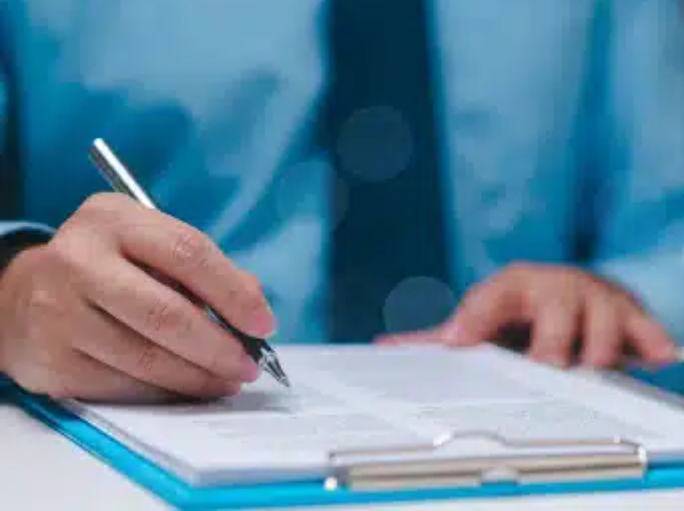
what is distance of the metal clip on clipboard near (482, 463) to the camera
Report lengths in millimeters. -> 687 millimeters
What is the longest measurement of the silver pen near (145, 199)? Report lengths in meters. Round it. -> 0.13 meters
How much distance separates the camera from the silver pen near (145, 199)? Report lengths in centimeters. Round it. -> 85 centimeters
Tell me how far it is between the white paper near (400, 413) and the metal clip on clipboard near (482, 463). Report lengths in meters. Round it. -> 0.08 meters
